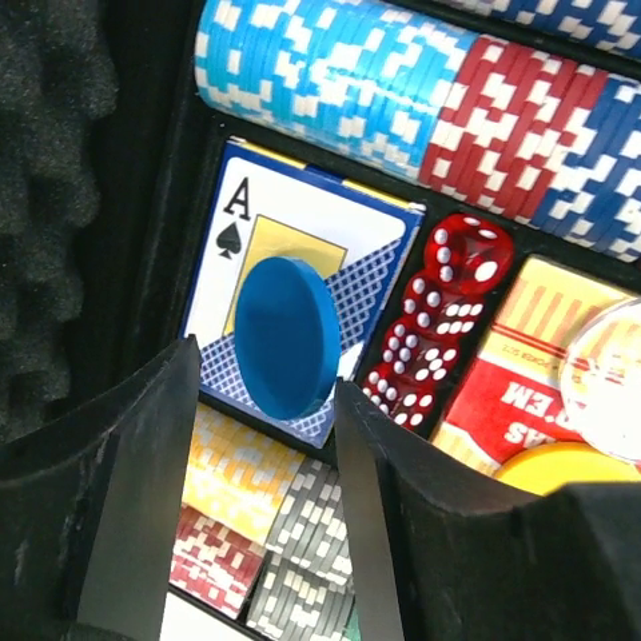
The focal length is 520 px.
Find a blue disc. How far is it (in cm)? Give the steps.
Position in the image: (287, 326)
Edges: (287, 258), (287, 419)
Apparent size = 419 − 258 = 161 px
True size ≈ 5.1 cm
Depth = focal length × true size ÷ apparent size = 520 × 5.1 ÷ 161 = 16.5 cm
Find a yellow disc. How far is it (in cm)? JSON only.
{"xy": [542, 468], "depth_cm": 15.9}
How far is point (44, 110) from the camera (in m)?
0.138
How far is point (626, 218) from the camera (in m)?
0.120
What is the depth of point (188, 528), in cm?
20.9
